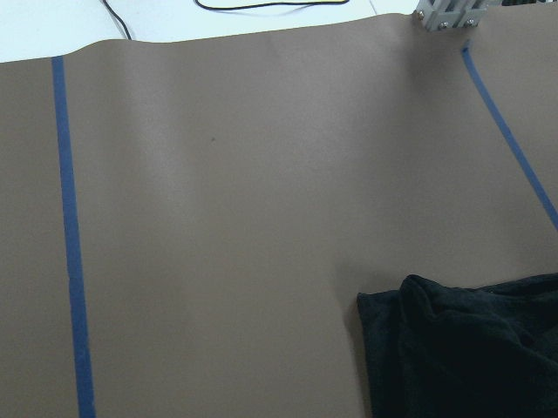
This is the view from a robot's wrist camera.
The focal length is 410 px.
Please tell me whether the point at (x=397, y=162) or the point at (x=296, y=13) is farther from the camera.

The point at (x=296, y=13)

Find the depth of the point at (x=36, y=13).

52.5 centimeters

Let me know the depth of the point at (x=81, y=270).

29.5 centimeters

